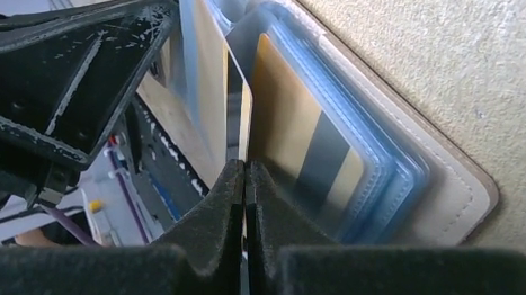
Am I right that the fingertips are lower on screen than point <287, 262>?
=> no
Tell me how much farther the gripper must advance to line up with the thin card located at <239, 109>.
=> 17 mm
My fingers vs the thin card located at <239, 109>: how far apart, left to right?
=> left by 2 mm
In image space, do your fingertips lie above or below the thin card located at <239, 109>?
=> below
